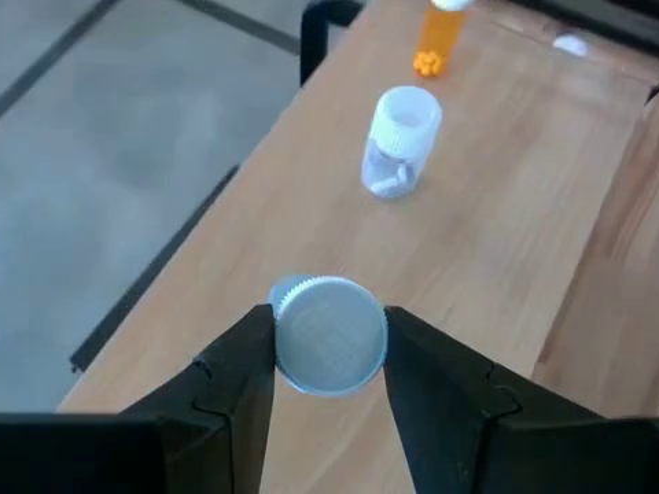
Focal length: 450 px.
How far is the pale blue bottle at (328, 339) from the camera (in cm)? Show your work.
Physical size ≈ 2.6 cm
Opposite edges: (328, 276), (328, 395)
Size in pixels = 395 − 276 = 119 px
Distance = focal length × physical size ÷ size in pixels = 450 × 2.6 ÷ 119 = 9.8 cm
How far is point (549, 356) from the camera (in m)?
0.364
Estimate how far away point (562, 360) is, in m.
0.363
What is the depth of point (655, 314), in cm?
37.2
